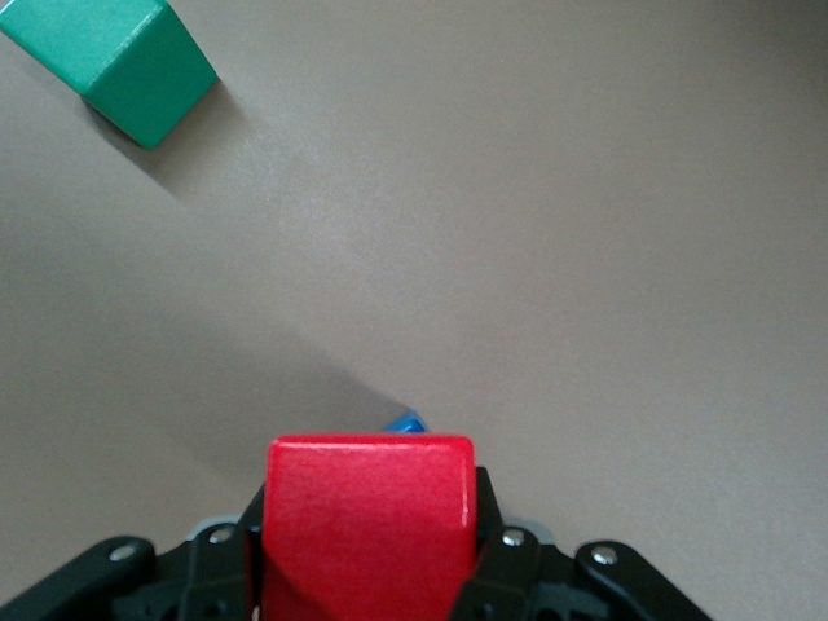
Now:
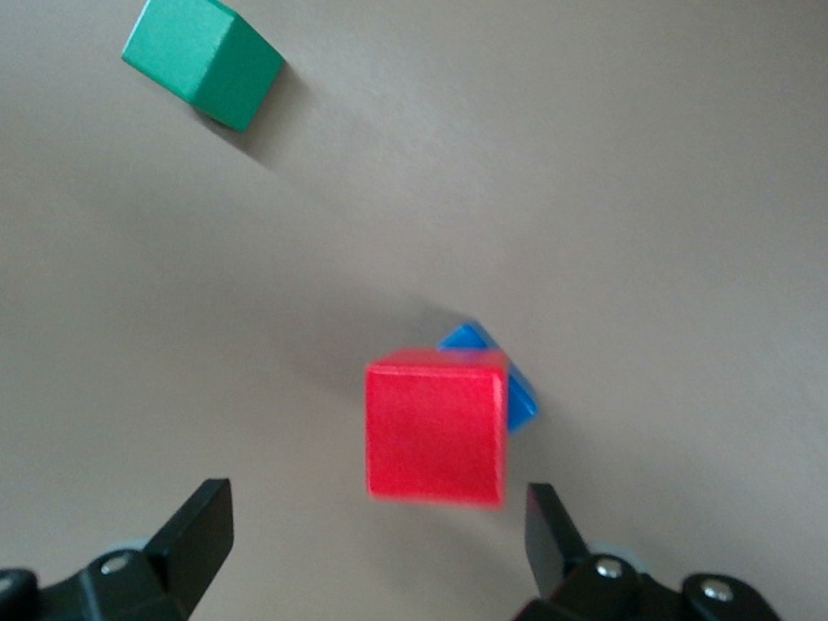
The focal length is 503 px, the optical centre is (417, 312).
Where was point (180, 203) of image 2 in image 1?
[45, 223]
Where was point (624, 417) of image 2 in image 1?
hidden
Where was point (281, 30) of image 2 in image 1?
[220, 45]
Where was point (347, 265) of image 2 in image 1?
[260, 329]
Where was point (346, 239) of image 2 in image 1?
[263, 297]
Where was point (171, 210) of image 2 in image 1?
[30, 229]
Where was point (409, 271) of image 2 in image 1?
[339, 344]
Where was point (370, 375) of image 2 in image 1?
moved
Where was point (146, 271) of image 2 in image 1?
out of view
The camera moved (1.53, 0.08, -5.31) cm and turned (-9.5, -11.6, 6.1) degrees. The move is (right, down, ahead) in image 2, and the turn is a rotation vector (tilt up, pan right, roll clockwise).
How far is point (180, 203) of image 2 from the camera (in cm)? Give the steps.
Match in image 1: (45, 223)
Lens distortion: small
With the camera's turn undone = (45, 223) rotated by (9.5, 11.6, -6.1) degrees = (164, 182)
Shift in y = 182 - 203 = -21 px
Pixels from centre = 182 - 312 = -130 px
Depth = (focal length · move down - pixels from centre · move ahead) / shift = (503 · 0.08 - (-130) · (-5.31)) / (-21) = (40.24 - 690.3) / (-21) = -650.06 / (-21) = 31.0 cm
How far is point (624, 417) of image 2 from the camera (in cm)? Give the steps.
Match in image 1: hidden, so can't triangulate
Depth ≈ 27.0 cm
